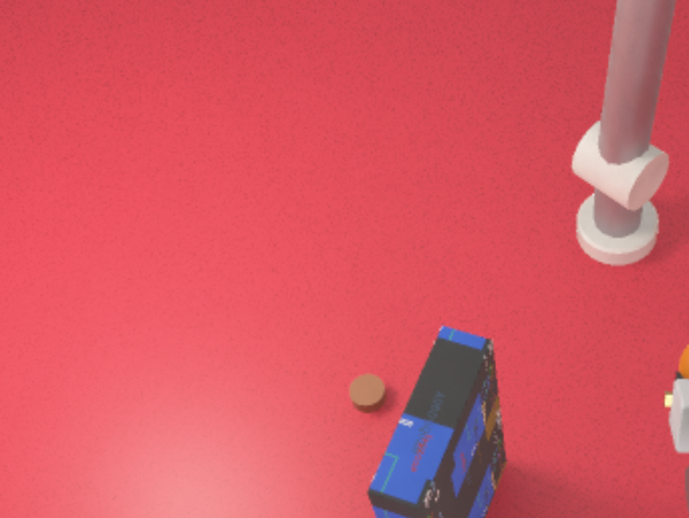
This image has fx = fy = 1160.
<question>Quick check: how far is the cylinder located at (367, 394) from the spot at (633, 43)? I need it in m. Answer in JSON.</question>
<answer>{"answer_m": 0.54}</answer>
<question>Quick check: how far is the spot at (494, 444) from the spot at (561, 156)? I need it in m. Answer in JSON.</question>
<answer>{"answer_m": 0.52}</answer>
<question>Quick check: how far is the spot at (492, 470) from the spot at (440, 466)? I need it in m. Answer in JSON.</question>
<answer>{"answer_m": 0.25}</answer>
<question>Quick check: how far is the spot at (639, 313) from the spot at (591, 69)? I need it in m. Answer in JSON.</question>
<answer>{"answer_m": 0.44}</answer>
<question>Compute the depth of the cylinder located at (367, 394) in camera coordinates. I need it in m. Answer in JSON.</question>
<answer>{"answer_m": 1.45}</answer>
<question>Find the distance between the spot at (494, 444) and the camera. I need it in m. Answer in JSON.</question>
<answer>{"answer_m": 1.30}</answer>
